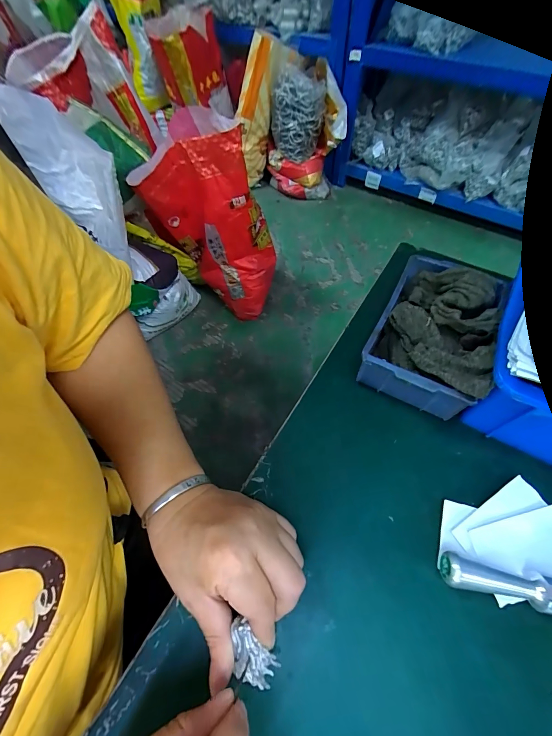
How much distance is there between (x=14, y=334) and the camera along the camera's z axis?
142mm

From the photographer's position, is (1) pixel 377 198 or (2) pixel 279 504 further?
(1) pixel 377 198

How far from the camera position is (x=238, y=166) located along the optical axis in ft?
2.77

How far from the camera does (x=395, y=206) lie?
58.24 inches

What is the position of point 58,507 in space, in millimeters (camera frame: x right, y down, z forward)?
(-108, 70, 153)

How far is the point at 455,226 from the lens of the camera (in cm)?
139.5

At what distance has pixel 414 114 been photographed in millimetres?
1318

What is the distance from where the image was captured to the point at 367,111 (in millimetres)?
1341

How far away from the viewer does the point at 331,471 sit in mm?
269

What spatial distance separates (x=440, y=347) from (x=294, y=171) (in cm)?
164.5

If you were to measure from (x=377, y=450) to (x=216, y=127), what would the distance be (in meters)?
1.04

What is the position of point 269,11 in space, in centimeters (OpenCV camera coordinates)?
(-2.3, -135.0, 118.5)

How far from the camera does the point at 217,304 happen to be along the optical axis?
4.273 ft

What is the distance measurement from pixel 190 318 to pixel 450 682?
1282 mm

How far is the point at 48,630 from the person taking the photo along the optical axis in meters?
0.15

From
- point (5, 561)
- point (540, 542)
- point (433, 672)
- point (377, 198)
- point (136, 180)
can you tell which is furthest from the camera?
point (377, 198)

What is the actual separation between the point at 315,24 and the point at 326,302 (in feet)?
3.23

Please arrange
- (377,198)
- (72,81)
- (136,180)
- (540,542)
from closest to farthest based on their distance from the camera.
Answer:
(540,542) < (136,180) < (72,81) < (377,198)

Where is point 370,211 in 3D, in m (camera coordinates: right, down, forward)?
(0.470, -0.772, 1.537)

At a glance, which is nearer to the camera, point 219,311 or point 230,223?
point 230,223

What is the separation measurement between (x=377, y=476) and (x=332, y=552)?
0.234 feet

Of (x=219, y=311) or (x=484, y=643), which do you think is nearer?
(x=484, y=643)

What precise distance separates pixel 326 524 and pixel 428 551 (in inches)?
3.02
